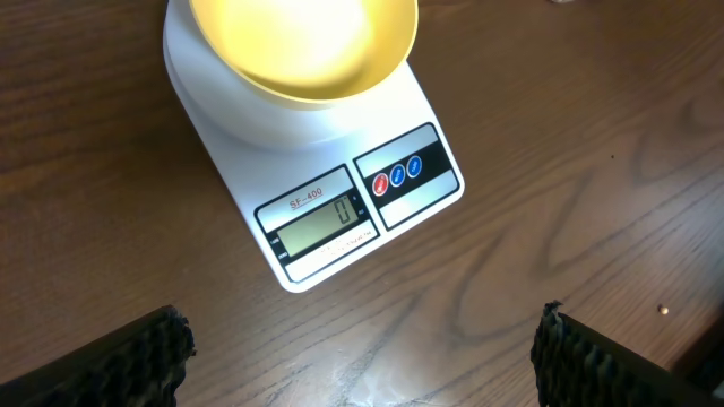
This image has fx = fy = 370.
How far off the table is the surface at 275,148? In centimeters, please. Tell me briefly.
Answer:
Its height is 3.0 centimetres.
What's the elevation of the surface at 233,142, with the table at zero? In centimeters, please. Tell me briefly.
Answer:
Its height is 2.5 centimetres.
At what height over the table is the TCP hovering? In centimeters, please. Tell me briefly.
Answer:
I'd estimate 16.2 centimetres.
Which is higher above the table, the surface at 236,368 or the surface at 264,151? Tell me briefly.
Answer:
The surface at 264,151 is higher.
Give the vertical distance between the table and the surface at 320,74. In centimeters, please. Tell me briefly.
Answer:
It's 4.3 centimetres up.
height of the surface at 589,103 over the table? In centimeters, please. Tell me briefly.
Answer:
Its height is 0.0 centimetres.
